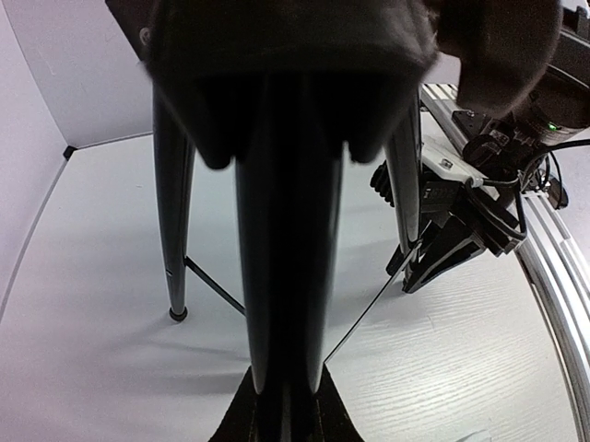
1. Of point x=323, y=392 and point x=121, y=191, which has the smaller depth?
Point x=323, y=392.
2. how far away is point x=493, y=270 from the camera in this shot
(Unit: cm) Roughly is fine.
31 centimetres.
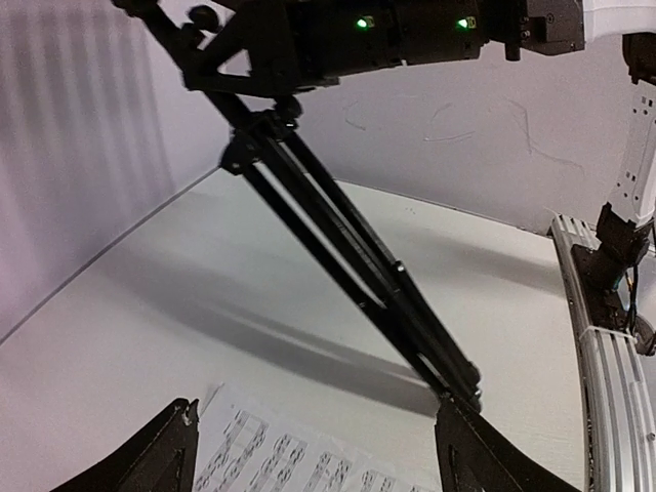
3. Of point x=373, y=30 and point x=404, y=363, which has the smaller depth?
Point x=373, y=30.
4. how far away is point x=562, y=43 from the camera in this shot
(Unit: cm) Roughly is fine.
16 centimetres.
